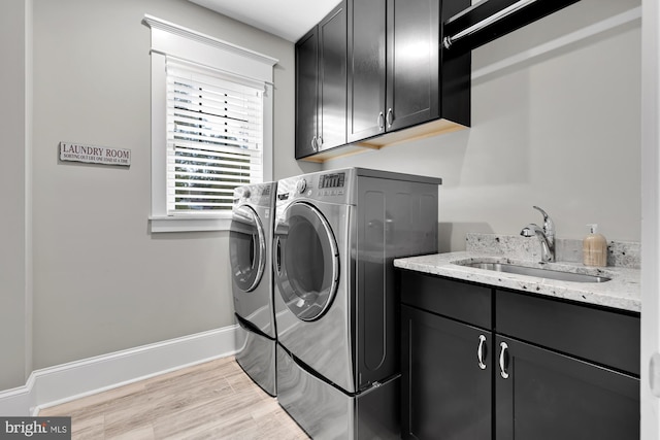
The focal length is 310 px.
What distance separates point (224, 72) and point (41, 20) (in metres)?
1.08

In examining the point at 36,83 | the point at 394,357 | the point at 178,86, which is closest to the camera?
the point at 394,357

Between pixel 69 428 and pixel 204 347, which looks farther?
pixel 204 347

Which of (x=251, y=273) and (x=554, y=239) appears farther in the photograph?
(x=251, y=273)

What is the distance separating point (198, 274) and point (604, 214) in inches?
99.9

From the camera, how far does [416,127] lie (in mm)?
1917

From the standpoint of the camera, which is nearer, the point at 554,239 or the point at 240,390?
the point at 554,239

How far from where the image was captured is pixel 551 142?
1600mm

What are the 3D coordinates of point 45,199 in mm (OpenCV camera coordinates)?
(-1714, -124, 1882)

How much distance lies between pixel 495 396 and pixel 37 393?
2.45 m

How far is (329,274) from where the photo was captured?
1468mm

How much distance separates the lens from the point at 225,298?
257 centimetres

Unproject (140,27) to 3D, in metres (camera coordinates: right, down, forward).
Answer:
(-1.32, -1.34, 2.18)

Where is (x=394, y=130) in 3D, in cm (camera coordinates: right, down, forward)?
(41, -57, 198)

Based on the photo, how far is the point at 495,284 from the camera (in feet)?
3.70

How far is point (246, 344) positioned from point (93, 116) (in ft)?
6.07

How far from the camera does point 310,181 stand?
1615 millimetres

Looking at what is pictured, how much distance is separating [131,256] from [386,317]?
5.84 ft

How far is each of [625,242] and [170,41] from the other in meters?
2.96

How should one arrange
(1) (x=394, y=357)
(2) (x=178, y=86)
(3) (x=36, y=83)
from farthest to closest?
(2) (x=178, y=86) > (3) (x=36, y=83) > (1) (x=394, y=357)

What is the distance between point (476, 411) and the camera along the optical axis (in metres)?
1.20

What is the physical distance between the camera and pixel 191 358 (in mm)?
2367

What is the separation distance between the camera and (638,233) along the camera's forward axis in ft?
4.42
